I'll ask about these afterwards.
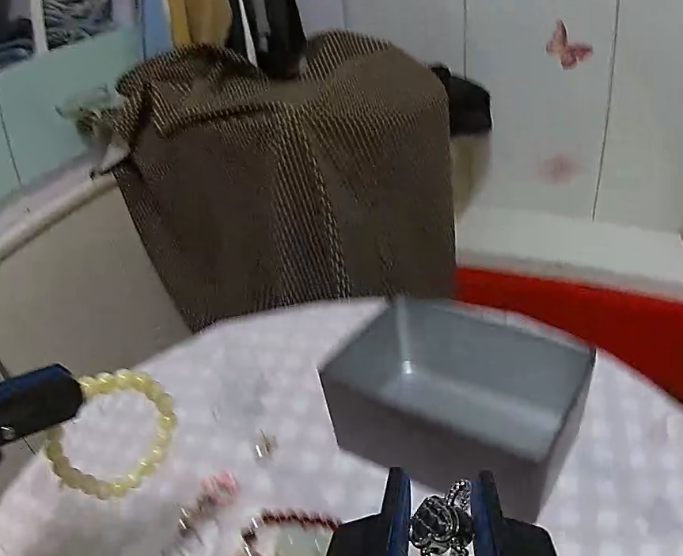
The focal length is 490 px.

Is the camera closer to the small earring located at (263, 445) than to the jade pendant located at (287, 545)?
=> No
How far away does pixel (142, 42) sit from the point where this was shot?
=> Approx. 37.7 inches
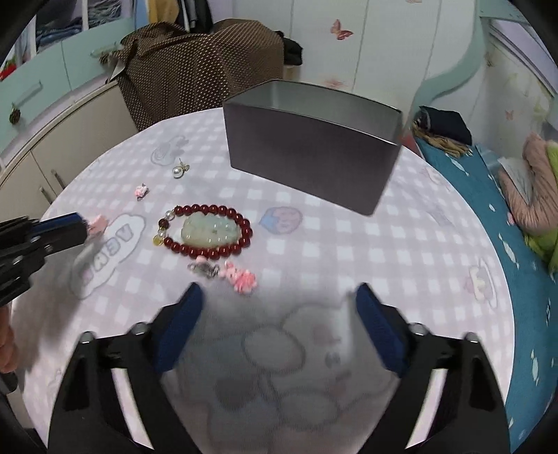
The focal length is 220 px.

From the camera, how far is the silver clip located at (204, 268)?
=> Approx. 5.3 inches
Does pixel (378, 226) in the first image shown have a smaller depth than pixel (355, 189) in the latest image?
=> No
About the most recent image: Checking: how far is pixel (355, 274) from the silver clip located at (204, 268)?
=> Approx. 3.9 inches
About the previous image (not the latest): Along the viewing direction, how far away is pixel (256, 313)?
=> Approx. 35.7 inches
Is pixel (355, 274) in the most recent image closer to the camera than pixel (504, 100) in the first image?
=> Yes
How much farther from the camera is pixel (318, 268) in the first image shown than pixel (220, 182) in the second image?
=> 22.9 inches
